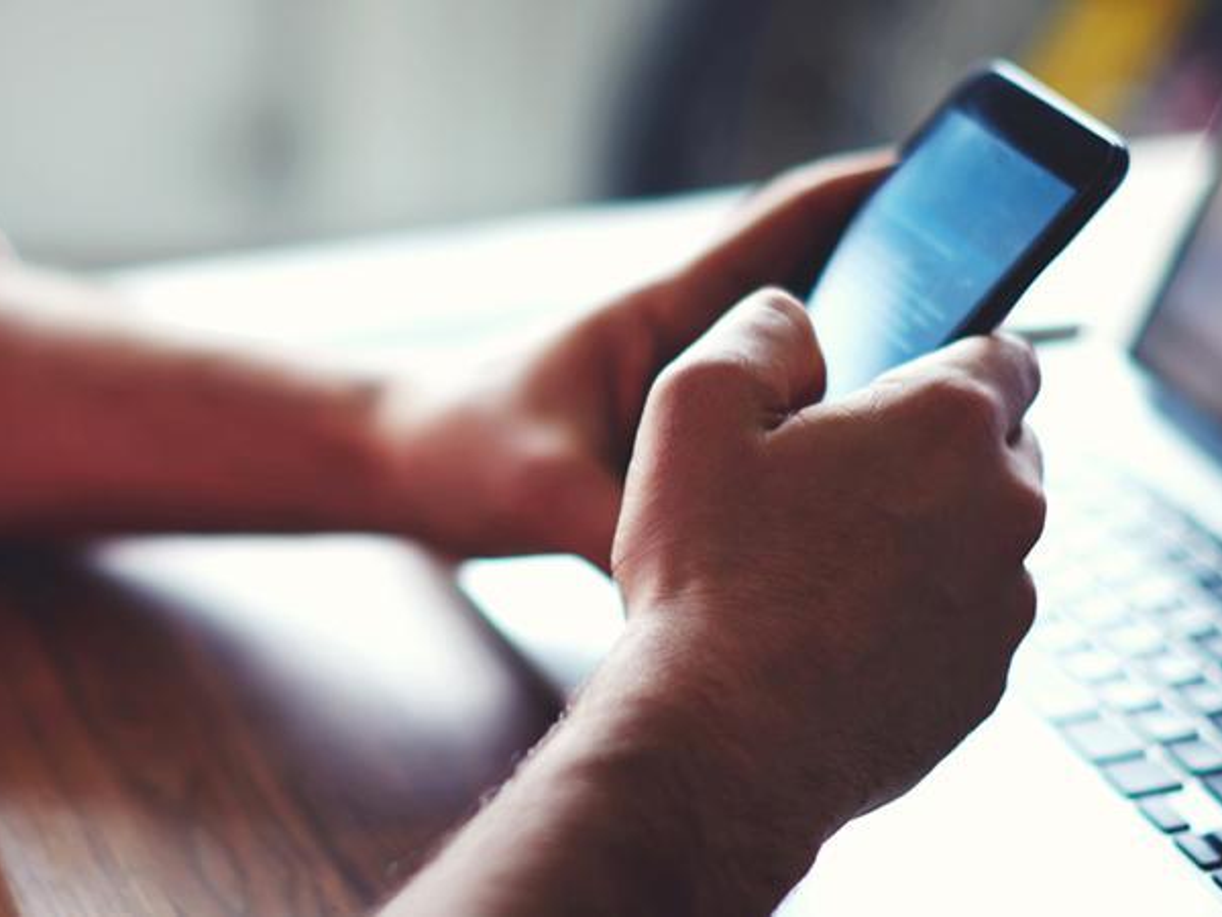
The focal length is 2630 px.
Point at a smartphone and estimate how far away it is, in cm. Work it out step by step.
Position in the image: (960, 223)
Edge pixels: (825, 363), (1074, 109)
Span in the image = √((1074 - 825)² + (363 - 109)²) = 356 px
Real span ≈ 8.0 cm
Depth = focal length × real span / span in the image = 2630 × 8.0 / 356 = 59.1 cm
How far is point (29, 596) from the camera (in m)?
0.658
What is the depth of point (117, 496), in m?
0.663
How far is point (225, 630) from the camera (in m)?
0.644
